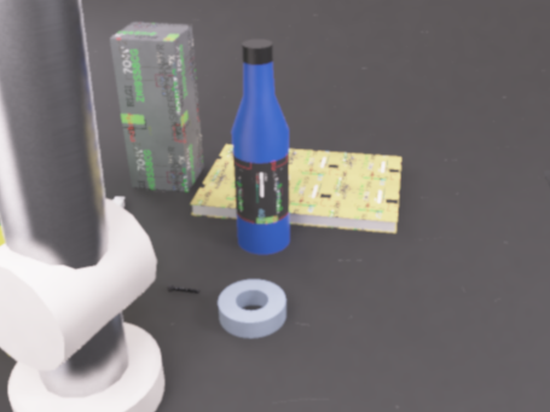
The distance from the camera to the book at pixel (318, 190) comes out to 0.82 m.
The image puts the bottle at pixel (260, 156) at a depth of 0.67 m.
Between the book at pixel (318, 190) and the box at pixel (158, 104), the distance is 0.22 m.
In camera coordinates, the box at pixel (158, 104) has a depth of 0.80 m.
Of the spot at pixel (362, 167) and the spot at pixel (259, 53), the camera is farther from the spot at pixel (362, 167).
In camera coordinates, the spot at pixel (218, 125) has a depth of 1.04 m.
